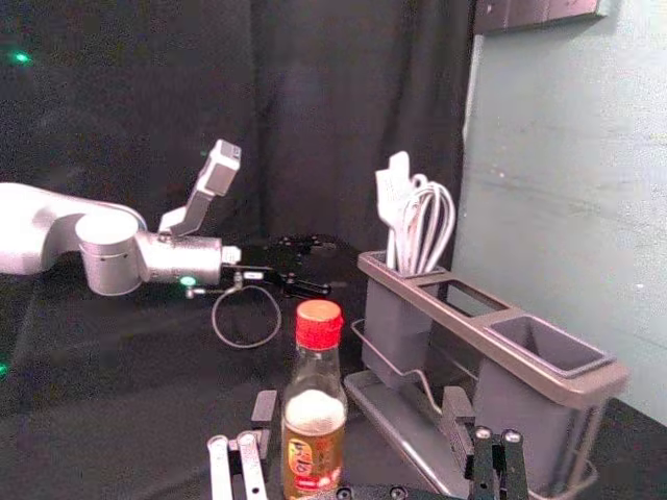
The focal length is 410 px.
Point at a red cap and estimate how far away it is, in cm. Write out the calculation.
Pixel: (318, 317)
Edges: (319, 300), (319, 349)
Apparent size = 349 − 300 = 49 px
True size ≈ 3.3 cm
Depth = focal length × true size / apparent size = 410 × 3.3 / 49 = 27.6 cm
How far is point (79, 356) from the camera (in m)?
0.496
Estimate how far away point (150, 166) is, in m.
0.811
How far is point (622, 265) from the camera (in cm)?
71.7
